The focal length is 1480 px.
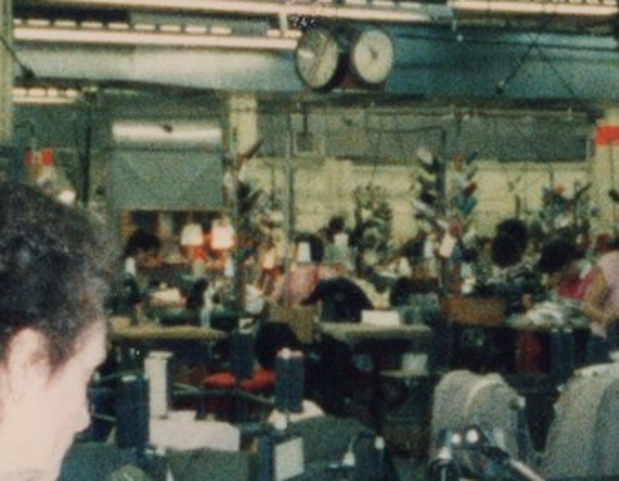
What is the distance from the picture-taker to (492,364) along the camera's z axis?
9.50 m

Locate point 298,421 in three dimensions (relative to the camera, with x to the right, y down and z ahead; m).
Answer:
(-0.03, 0.51, 4.18)

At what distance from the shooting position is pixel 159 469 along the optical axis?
144 inches

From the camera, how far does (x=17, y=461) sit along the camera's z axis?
139cm

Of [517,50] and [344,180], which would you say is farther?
[344,180]

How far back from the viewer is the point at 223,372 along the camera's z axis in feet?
26.2

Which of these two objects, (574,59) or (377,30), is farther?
(574,59)

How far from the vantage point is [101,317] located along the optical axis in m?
1.44

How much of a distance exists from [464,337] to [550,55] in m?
4.34

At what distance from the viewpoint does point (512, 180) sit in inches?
824

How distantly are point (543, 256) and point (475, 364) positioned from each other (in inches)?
63.9

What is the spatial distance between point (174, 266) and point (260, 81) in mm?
2340

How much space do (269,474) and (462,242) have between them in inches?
393

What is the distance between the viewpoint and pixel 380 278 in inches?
562

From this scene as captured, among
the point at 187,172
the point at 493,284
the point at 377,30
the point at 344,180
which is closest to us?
the point at 377,30

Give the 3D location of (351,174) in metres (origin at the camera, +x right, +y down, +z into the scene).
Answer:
(0.57, -0.90, 20.18)

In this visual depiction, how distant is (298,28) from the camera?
10996mm

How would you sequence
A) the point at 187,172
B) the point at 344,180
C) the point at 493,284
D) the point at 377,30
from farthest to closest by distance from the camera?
1. the point at 344,180
2. the point at 187,172
3. the point at 493,284
4. the point at 377,30

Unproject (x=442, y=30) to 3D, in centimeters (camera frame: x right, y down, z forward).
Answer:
(114, -180, 1269)

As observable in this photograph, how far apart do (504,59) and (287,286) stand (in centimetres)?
407

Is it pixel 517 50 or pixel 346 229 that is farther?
pixel 346 229

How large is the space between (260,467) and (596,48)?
1101 centimetres

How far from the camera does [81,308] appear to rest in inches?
55.4
